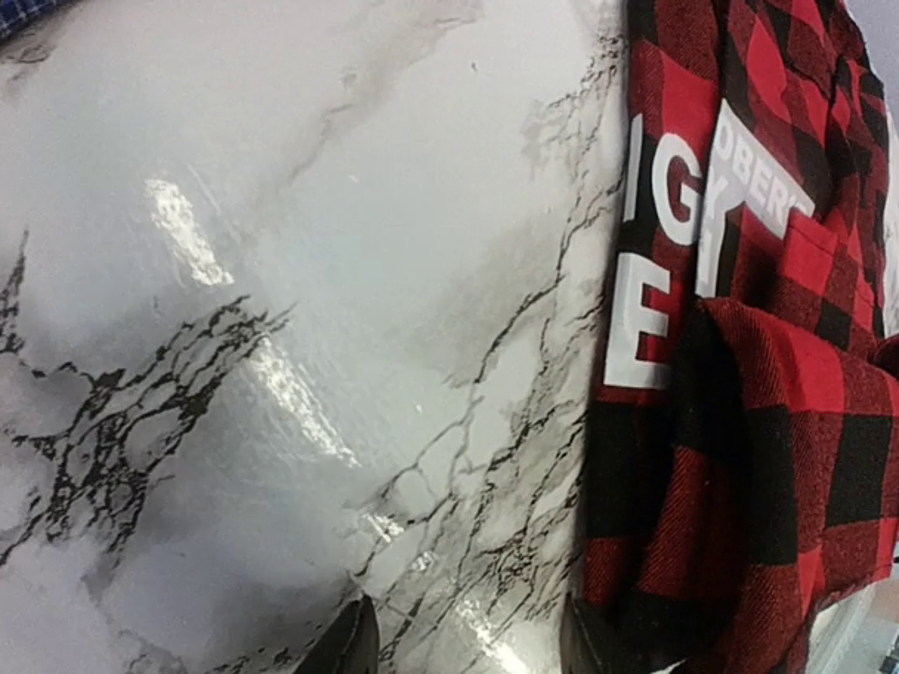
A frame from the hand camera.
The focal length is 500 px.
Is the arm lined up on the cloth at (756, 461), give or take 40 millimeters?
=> Nope.
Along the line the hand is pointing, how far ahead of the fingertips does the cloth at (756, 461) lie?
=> 0.024 meters from the fingertips.
